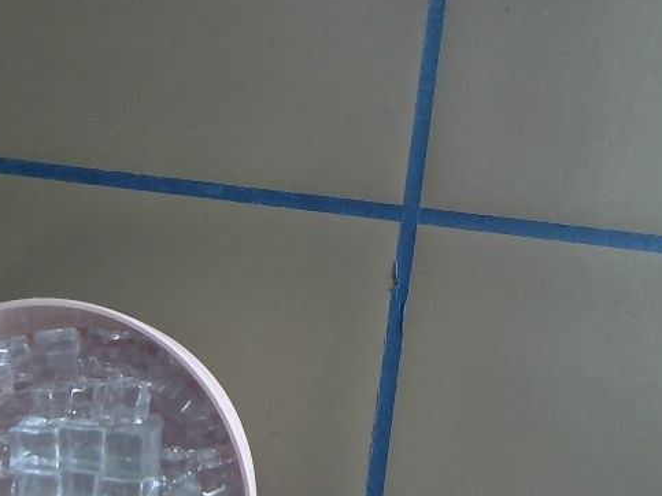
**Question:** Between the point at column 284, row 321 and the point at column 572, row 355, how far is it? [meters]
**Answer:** about 0.171 m

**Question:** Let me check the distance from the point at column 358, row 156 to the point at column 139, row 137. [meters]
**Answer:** about 0.139 m

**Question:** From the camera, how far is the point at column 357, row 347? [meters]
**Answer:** about 0.381 m

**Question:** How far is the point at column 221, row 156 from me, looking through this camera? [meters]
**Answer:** about 0.397 m

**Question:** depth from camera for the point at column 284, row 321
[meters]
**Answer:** about 0.387 m

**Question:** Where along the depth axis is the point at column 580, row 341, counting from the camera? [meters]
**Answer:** about 0.368 m

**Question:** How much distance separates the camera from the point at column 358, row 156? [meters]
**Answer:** about 0.388 m

